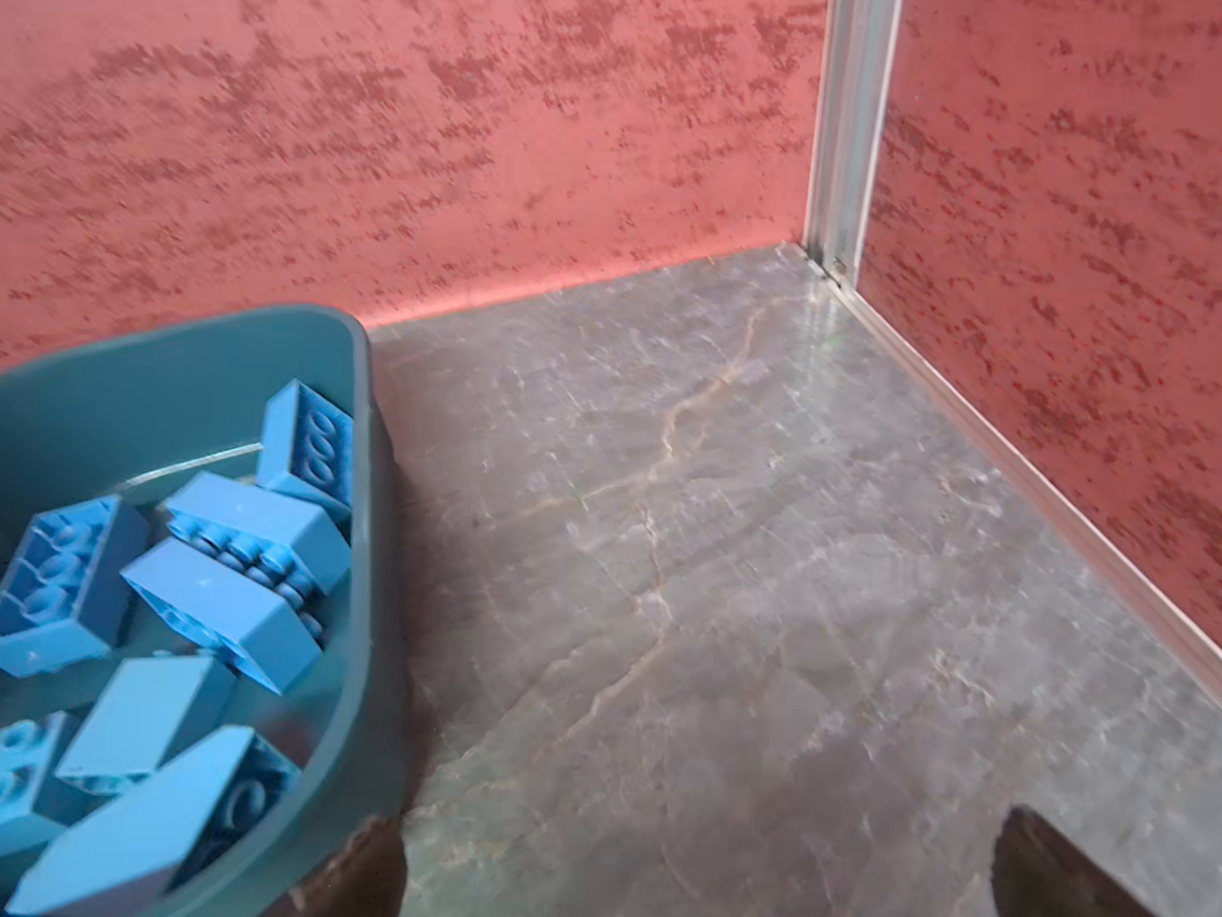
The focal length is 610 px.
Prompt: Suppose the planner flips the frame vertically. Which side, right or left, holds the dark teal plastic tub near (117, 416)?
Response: Left.

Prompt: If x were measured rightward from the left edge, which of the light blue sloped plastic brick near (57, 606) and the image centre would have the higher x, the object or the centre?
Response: The centre.

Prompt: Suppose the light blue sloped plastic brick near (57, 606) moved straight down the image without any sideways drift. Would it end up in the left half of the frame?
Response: Yes.

